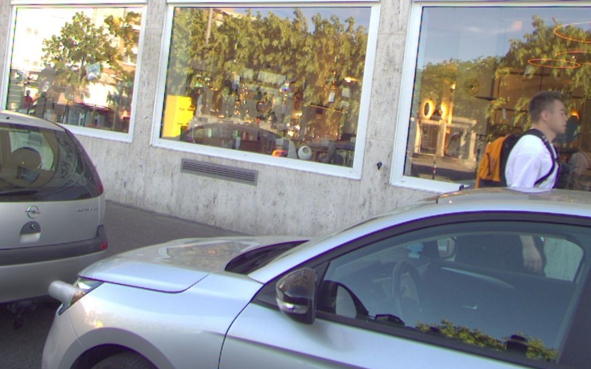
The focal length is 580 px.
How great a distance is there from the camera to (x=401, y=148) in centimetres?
643

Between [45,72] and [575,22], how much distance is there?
886 cm

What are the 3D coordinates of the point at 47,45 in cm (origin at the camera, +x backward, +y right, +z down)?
(-1060, -462, -250)

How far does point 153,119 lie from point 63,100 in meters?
2.28

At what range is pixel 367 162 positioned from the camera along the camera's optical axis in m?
6.58

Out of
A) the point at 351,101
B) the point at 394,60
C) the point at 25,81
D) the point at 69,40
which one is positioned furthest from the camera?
the point at 351,101

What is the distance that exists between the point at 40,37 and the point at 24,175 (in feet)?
24.4

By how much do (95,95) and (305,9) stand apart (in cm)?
386

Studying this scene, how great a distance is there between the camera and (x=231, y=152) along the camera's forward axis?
7534 millimetres

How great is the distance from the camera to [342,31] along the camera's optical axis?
11536 mm

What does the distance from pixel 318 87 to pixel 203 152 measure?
15.9ft

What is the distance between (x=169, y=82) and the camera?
8187 mm

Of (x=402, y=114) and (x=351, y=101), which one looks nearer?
(x=402, y=114)

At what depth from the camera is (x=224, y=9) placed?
762cm

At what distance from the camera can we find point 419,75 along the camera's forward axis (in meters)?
6.60

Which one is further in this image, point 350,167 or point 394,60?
point 350,167

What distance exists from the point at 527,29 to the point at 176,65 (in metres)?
5.72

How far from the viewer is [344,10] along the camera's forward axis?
7.01 meters

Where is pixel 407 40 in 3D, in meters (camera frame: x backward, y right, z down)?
(-6.32, 1.23, -1.53)

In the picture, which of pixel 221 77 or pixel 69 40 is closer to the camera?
pixel 69 40

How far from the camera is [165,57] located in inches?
319

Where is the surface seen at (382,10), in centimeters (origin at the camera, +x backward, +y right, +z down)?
(-644, 98, -189)

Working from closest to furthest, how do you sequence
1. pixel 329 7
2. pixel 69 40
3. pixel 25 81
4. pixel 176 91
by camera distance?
pixel 329 7
pixel 176 91
pixel 25 81
pixel 69 40
